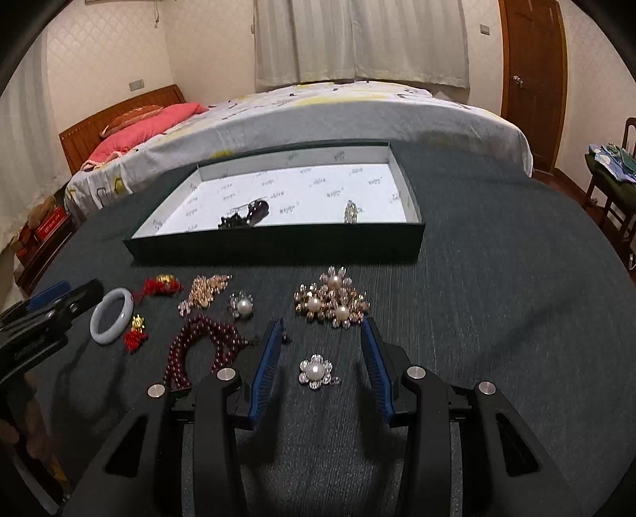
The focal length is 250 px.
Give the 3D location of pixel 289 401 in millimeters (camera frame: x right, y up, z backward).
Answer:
(-19, -78, -125)

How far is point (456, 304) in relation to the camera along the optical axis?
15.6cm

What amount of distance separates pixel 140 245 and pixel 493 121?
72.9 centimetres

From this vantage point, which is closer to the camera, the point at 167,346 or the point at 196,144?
the point at 167,346

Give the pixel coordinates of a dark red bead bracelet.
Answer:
[203, 350]

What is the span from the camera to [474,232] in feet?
0.687

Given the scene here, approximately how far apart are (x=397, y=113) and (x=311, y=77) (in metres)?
1.457

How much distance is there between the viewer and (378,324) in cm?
15.5

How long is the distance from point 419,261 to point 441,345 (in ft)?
0.251

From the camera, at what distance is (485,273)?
6.76 inches

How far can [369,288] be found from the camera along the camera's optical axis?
0.584 ft

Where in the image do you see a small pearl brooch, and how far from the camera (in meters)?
[241, 306], 0.164 meters

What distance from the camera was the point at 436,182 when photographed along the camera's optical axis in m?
0.285

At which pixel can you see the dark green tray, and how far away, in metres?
(274, 247), 0.202 metres

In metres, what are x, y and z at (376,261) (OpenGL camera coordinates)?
(0.045, 0.004, -0.197)

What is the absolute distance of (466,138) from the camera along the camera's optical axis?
0.445 metres

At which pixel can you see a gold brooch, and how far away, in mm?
[205, 292], 188 mm

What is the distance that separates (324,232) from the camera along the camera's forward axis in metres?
0.185

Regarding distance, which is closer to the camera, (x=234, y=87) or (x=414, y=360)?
(x=414, y=360)

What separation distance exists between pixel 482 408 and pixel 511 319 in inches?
4.86

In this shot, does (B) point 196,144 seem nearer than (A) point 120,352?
No

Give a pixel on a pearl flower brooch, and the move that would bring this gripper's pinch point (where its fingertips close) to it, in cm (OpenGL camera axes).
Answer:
[316,372], offset (-0.4, -2.4, -0.2)
